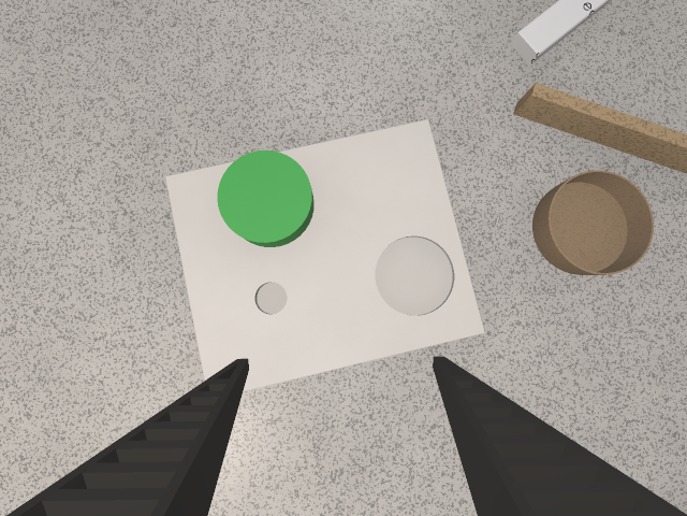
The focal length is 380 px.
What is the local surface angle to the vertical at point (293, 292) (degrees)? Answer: 90
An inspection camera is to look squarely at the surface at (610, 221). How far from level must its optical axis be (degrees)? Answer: 90
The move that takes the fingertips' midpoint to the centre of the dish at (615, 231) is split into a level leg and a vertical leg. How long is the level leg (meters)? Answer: 0.17
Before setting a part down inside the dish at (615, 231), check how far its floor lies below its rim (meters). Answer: 0.02
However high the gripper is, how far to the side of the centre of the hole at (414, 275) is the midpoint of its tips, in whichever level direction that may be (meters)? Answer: 0.06
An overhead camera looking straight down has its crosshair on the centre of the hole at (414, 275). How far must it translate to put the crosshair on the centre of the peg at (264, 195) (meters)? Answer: 0.10
